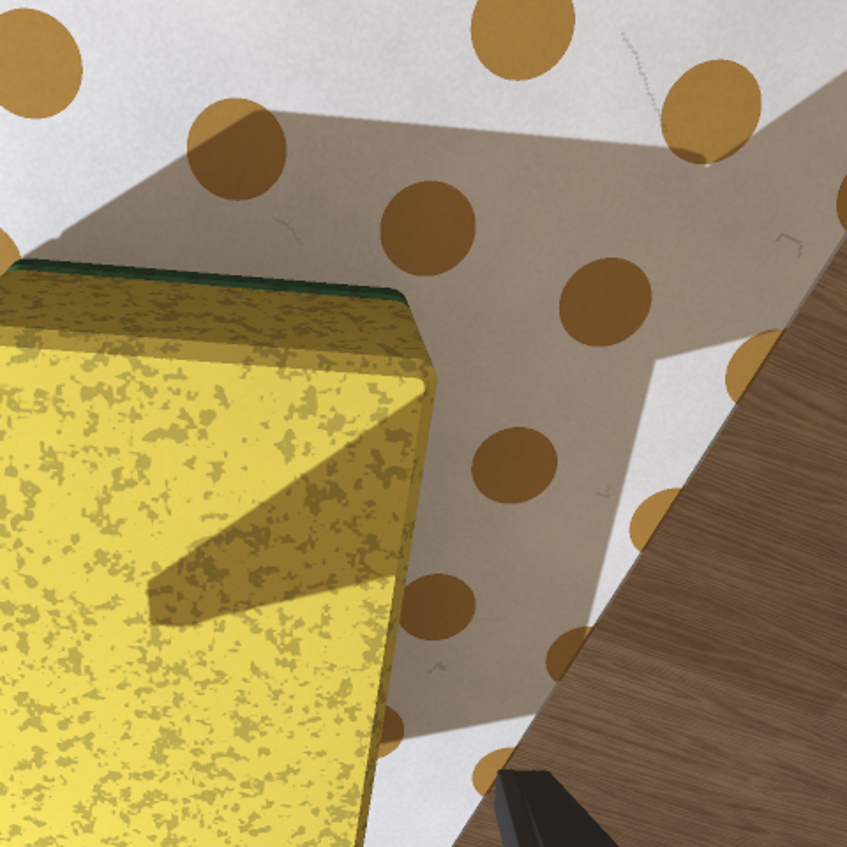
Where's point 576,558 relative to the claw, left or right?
right
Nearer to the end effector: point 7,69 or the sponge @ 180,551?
the sponge @ 180,551
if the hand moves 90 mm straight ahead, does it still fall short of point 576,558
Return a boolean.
false
